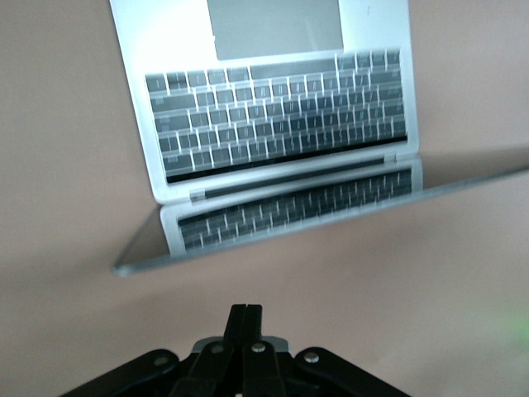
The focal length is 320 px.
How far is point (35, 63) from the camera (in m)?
0.273
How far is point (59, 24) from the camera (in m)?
0.273
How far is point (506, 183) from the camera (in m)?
0.428
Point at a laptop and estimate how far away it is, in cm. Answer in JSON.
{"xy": [259, 95], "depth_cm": 32.0}
